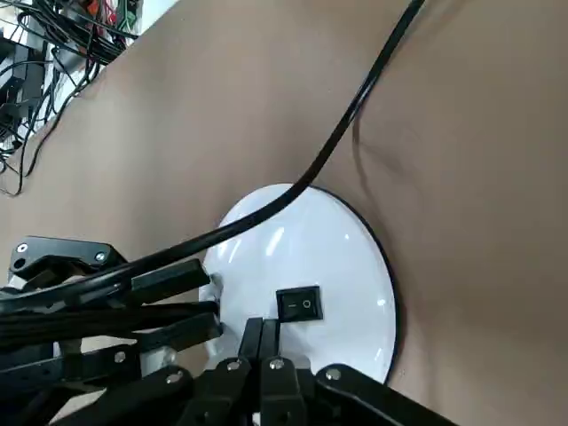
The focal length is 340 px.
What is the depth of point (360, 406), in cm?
8.9
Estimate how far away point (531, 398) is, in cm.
12.0
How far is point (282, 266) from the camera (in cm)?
18.7
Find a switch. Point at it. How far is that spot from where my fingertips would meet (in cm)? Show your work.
Where the fingertips would meet: pixel (266, 335), depth ≈ 15.6 cm
Switch: pixel (300, 304), depth ≈ 17.6 cm
Ahead = object depth - fingertip depth = 17.6 - 15.6 = 2.0 cm
Right of the fingertips ≈ 1.6 cm
Down from the fingertips ≈ -0.8 cm
Straight-line distance = √(ahead² + right² + down²) = √(2.0² + 1.6² + (-0.8)²) = 2.7 cm
